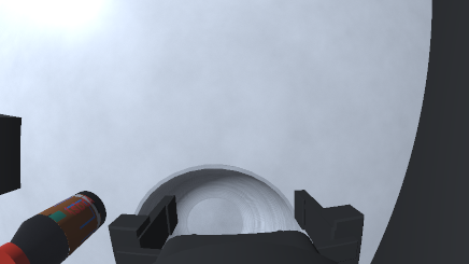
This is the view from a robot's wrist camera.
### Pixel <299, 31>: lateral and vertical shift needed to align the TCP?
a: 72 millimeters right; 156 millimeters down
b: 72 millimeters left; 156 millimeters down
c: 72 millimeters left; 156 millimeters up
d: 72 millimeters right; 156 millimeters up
d: 72 millimeters right; 156 millimeters up

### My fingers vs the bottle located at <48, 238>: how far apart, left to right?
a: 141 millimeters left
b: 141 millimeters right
a: 141 millimeters left

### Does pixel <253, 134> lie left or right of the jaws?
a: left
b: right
b: right

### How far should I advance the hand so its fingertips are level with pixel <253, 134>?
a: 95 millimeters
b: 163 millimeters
a: 95 millimeters

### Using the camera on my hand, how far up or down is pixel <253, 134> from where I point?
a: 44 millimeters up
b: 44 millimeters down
a: 44 millimeters up

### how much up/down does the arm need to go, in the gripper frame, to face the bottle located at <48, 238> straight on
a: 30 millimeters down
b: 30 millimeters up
a: 30 millimeters down

